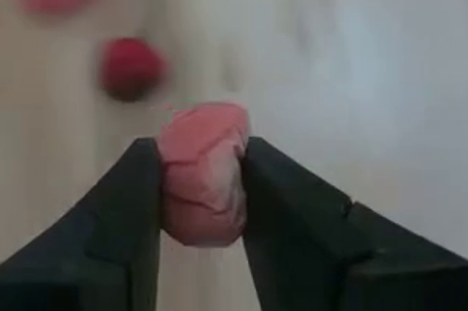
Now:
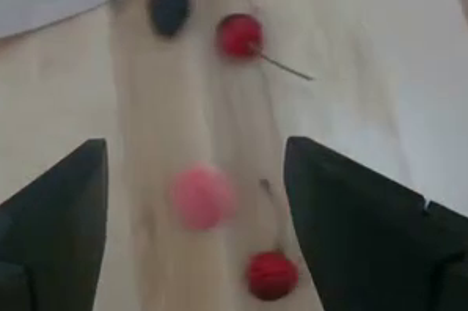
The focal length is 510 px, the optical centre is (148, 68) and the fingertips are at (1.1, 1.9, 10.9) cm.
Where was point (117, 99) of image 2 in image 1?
out of view
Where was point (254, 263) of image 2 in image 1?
[109, 53]
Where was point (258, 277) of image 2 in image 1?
[113, 70]
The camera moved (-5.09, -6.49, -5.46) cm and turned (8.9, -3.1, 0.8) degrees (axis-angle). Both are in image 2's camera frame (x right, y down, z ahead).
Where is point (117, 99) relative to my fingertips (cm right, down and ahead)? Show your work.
In image 1: out of view, so can't triangulate
Estimated depth ~ 27.1 cm
Right of the camera = (x - centre x) * depth / focal length = (117 - 148) * 27.1 / 510 = -1.6 cm
Down from the camera = (y - centre y) * depth / focal length = (99 - 68) * 27.1 / 510 = 1.6 cm
From the fingertips = (right, down, depth) - fingertips = (-1.6, 1.6, 27.1) - (1.1, 1.9, 10.9) = (-2.7, -0.3, 16.2) cm
Would closing now pinch that exact spot? no
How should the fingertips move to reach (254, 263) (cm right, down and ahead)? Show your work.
In image 1: (109, 53)
Lens distortion: small
With the camera's turn undone = (109, 53) rotated by (-8.9, 3.1, -0.8) degrees = (137, 133)
Parallax in y = 133 - 263 = -130 px
Pixels from centre = 133 - 68 = 65 px
Depth = (focal length * move down - pixels from centre * move ahead) / parallax = (510 * (-6.49) - 65 * (-5.46)) / (-130) = (-3309.9 - (-354.9)) / (-130) = -2955 / (-130) = 22.7 cm
Right of the camera = (x - centre x) * depth / focal length = (254 - 148) * 22.7 / 510 = 4.7 cm
Down from the camera = (y - centre y) * depth / focal length = (263 - 68) * 22.7 / 510 = 8.7 cm
From the fingertips = (right, down, depth) - fingertips = (4.7, 8.7, 22.7) - (1.1, 1.9, 10.9) = (3.6, 6.8, 11.8) cm
Would closing now pinch that exact spot? no
